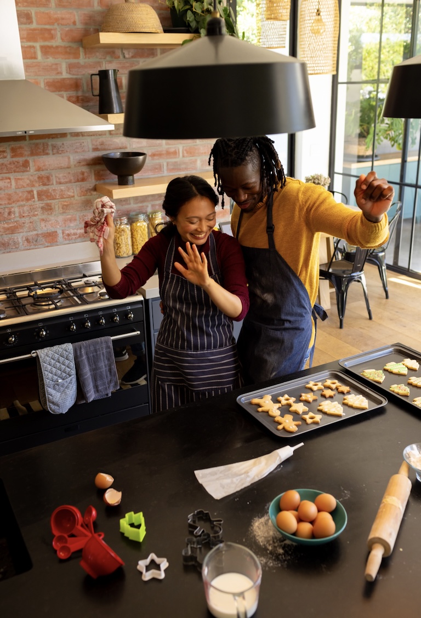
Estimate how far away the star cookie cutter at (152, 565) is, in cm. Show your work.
Opposite edges: (136, 566), (168, 566)
Real span across the view ≈ 6.4 cm
Apparent span = 168 − 136 = 32 px
Focal length ≈ 560 px
Depth = focal length × real span / apparent span = 560 × 6.4 / 32 = 112.0 cm
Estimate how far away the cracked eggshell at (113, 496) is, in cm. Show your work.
Opposite edges: (103, 497), (121, 497)
Real span across the view ≈ 4.4 cm
Apparent span = 121 − 103 = 18 px
Depth = focal length × real span / apparent span = 560 × 4.4 / 18 = 136.9 cm
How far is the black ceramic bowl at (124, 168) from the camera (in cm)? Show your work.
Opposite edges: (101, 158), (146, 158)
Real span across the view ≈ 24.0 cm
Apparent span = 146 − 101 = 45 px
Depth = focal length × real span / apparent span = 560 × 24.0 / 45 = 298.7 cm
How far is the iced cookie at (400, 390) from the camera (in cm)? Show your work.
Opposite edges: (389, 388), (409, 391)
Real span across the view ≈ 6.2 cm
Apparent span = √((409 − 389)² + (391 − 388)²) = 20 px
Depth = focal length × real span / apparent span = 560 × 6.2 / 20 = 173.6 cm
